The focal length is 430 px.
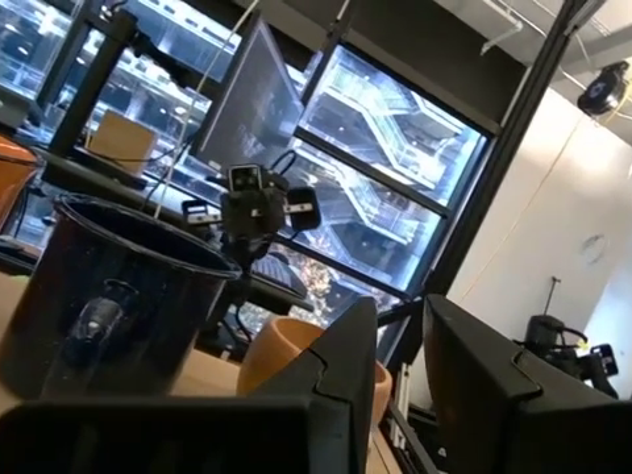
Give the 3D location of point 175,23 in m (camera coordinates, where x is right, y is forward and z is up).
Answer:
(-1.076, 3.412, 1.658)

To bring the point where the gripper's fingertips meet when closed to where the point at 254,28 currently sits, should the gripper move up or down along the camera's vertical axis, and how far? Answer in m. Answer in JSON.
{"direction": "up", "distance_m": 0.506}

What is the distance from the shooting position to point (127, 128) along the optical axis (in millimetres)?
1314

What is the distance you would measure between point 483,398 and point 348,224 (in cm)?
383.1

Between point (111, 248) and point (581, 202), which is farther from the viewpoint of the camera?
point (581, 202)

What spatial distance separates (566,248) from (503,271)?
62.3cm

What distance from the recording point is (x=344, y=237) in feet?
12.776

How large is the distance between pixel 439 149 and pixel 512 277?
4.374 feet

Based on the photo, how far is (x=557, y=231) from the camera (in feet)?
11.758

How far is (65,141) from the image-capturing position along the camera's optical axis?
3.725ft

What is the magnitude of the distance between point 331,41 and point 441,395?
3.792m

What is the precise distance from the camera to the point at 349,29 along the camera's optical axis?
350.6 cm

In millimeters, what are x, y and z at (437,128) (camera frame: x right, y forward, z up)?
(1116, 3812, 992)

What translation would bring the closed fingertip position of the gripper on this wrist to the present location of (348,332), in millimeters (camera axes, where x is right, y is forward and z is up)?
(-14, -28, 2)

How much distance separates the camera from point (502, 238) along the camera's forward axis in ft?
11.713

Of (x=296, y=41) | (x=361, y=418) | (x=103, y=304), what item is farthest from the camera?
(x=296, y=41)

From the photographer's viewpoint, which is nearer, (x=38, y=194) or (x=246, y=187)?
(x=246, y=187)

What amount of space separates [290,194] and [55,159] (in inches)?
30.17

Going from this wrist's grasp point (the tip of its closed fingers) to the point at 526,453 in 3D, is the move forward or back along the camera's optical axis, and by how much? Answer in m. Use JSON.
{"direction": "back", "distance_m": 0.059}

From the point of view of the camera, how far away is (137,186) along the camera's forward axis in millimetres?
1198

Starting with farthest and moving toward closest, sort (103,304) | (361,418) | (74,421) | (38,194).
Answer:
1. (38,194)
2. (103,304)
3. (361,418)
4. (74,421)

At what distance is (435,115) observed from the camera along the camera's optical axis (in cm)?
379.7

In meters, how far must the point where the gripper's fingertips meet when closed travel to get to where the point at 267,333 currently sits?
0.170

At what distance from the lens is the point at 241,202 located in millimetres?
597

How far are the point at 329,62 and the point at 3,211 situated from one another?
3721 millimetres

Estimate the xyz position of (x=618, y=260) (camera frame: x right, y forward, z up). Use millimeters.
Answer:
(2706, 3556, -205)

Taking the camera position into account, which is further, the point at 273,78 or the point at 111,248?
the point at 273,78
